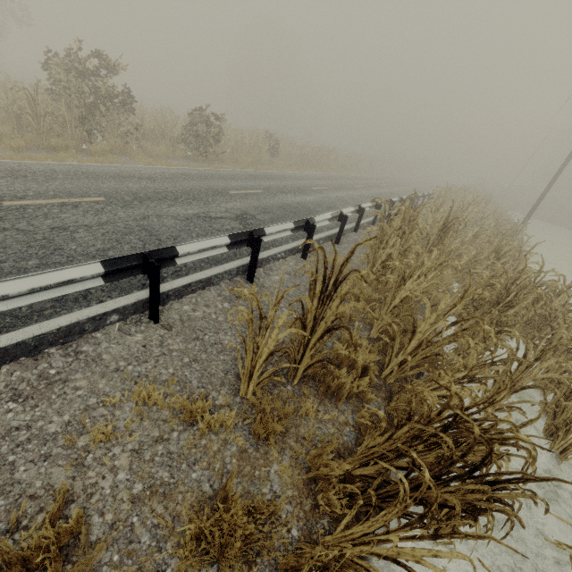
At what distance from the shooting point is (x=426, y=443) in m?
2.23

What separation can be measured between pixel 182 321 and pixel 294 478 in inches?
97.2

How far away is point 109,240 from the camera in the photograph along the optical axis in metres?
5.07

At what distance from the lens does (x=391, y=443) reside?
2498 mm

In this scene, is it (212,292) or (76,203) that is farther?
(76,203)

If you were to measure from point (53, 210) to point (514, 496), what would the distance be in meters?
7.53

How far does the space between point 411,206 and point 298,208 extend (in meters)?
3.75

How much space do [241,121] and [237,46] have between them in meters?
20.3

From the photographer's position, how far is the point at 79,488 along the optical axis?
2.20 m

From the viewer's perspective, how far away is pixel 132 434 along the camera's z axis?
8.59 feet

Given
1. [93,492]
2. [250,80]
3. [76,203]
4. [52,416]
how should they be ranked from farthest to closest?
[250,80] → [76,203] → [52,416] → [93,492]

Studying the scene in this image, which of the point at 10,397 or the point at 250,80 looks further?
the point at 250,80

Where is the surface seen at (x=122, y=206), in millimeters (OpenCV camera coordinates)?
(-3683, -1786, 6457)

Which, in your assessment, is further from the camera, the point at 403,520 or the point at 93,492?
the point at 403,520

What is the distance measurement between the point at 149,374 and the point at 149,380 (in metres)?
0.09

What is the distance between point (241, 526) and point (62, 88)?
1418cm

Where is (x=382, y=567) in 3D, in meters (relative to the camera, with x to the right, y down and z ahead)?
(0.86, 2.48, 2.52)

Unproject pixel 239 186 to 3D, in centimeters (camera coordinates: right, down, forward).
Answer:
(-180, -382, 1096)

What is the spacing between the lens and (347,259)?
2.70 meters

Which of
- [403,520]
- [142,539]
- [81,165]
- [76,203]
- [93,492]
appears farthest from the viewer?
[81,165]
